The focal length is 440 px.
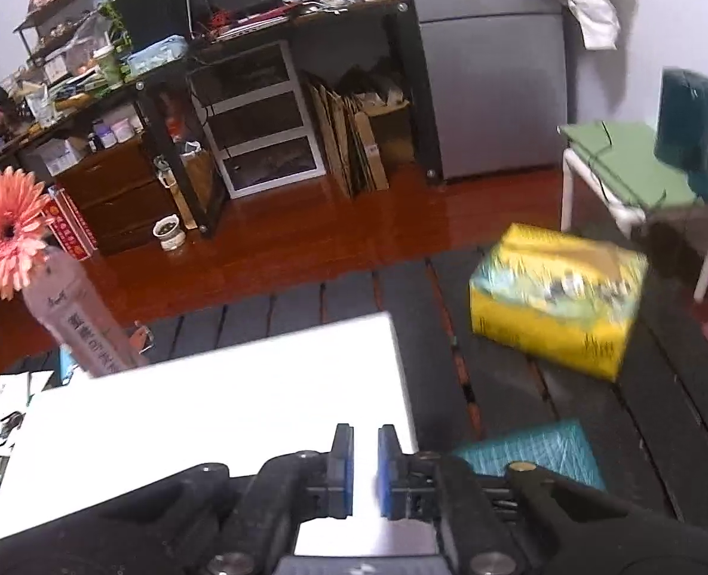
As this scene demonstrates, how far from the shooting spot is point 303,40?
1.635m

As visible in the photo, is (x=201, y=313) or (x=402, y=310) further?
(x=201, y=313)

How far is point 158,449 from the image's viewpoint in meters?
0.218

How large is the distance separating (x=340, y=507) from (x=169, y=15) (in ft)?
5.535

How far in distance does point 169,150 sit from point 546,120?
1375mm

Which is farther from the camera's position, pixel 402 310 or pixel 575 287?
pixel 402 310

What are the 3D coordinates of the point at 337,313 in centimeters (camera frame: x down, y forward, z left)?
(2.7, 46.0, 1.7)

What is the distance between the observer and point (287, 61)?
161.3 centimetres

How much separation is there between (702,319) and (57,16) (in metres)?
2.706

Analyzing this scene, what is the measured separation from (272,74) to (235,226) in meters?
0.652

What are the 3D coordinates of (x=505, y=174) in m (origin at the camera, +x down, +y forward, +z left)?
(-0.447, 1.613, -0.577)

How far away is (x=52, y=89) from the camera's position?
1.511m

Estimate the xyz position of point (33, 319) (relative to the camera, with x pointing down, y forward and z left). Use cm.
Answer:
(11.2, 169.3, 151.1)

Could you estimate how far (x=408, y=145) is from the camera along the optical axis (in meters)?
1.742

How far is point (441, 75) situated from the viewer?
1341mm

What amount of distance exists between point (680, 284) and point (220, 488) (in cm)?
128.9

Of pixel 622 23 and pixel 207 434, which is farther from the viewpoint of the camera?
pixel 622 23

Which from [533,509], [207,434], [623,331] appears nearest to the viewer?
[533,509]

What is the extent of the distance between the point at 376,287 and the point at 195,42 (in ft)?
4.313

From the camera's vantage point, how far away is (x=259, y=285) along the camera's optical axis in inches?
56.81

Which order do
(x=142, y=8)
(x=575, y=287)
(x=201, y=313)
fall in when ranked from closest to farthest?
(x=575, y=287) → (x=201, y=313) → (x=142, y=8)

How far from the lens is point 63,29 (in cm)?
143.5

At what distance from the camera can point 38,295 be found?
1.018ft
